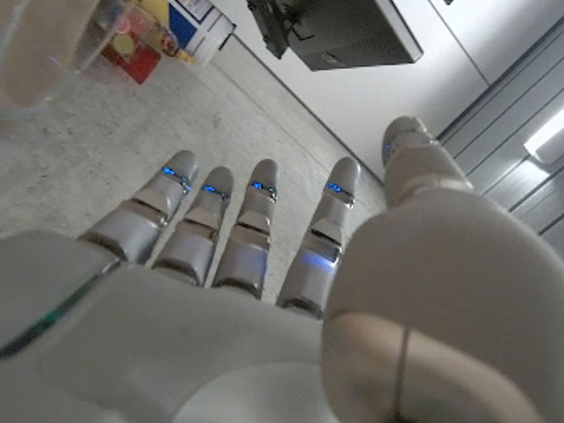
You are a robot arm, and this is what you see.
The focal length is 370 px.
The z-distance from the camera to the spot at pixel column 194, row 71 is 1.2 metres.
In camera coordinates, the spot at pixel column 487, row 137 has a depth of 2.0 metres.
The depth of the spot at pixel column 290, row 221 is 1.0 metres.
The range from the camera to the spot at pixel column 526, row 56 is 2.1 metres.
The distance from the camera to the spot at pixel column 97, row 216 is 0.5 metres.
